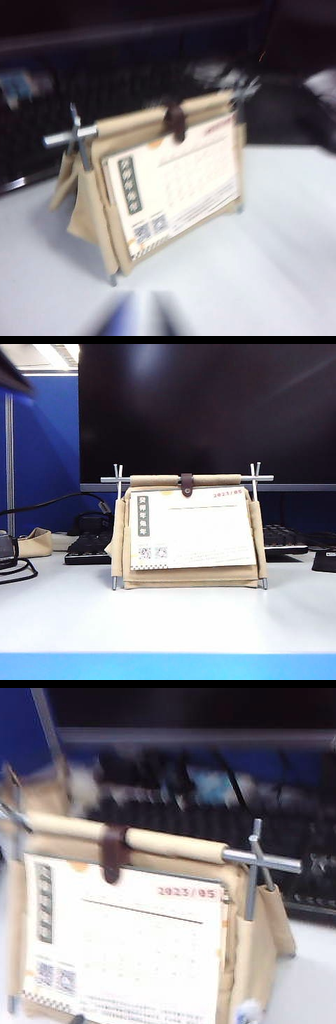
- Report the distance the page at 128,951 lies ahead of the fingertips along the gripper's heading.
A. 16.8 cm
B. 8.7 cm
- A. 16.8 cm
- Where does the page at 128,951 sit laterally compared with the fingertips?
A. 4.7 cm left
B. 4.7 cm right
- A. 4.7 cm left
